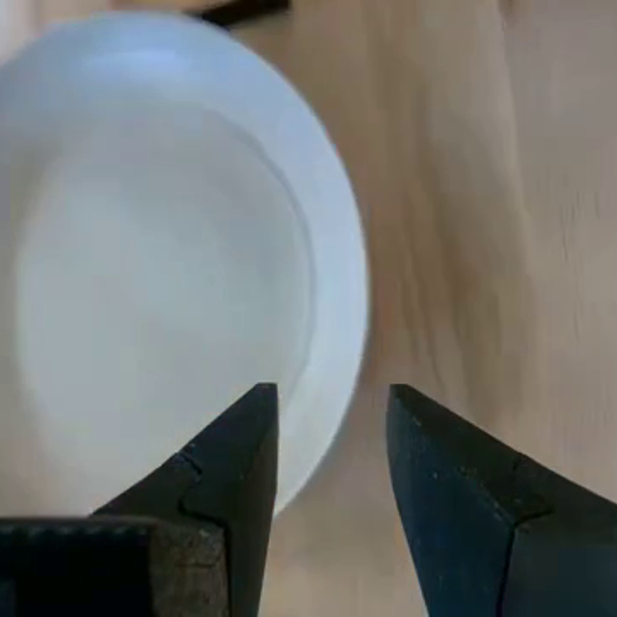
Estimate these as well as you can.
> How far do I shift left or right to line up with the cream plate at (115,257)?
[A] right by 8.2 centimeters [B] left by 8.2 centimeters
B
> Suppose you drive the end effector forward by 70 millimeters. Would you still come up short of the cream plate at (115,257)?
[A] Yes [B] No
A
